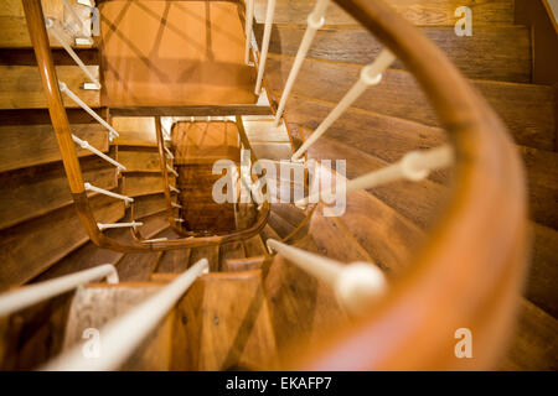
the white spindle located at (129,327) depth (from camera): 60 cm
